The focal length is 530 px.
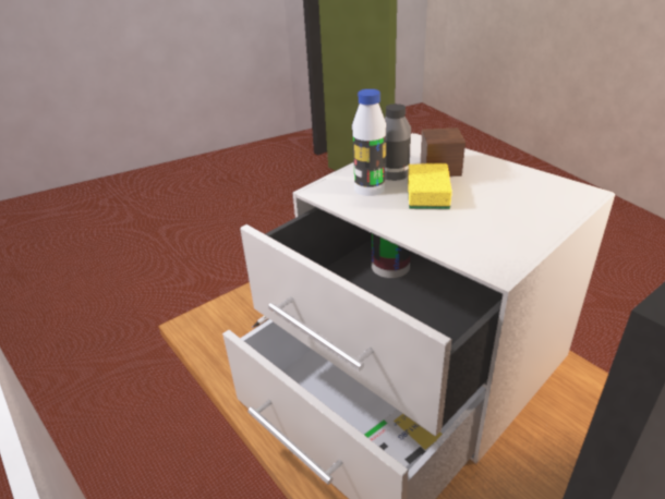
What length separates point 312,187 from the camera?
0.840m

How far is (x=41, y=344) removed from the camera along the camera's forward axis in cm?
235.6

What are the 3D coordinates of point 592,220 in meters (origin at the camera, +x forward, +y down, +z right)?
(0.745, -0.041, 0.367)

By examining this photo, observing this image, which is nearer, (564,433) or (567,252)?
(567,252)

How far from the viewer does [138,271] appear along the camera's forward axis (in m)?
2.784

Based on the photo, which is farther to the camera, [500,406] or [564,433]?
[564,433]

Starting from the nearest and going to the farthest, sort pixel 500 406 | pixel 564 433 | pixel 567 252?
pixel 567 252 < pixel 500 406 < pixel 564 433

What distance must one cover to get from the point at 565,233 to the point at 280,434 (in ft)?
1.569

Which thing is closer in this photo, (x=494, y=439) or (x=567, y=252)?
(x=567, y=252)

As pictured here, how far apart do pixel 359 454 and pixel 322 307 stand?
0.192 metres

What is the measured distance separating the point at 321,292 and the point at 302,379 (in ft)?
1.016

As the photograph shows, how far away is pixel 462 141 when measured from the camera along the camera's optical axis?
2.681 feet

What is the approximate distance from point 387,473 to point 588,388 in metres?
0.461

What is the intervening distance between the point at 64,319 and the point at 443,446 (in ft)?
7.534

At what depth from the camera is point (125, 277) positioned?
9.020ft

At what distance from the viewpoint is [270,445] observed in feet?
2.749

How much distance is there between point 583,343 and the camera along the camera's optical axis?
2.209m

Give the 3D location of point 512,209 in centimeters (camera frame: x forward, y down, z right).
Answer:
(75.6, -5.7, 25.8)

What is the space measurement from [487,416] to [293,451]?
0.906 feet

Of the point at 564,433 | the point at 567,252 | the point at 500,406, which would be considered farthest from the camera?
the point at 564,433

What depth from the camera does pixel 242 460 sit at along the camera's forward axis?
1.827m

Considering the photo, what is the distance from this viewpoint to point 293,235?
2.756ft

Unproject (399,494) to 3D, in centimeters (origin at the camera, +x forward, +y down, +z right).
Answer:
(63.2, 29.5, 8.1)
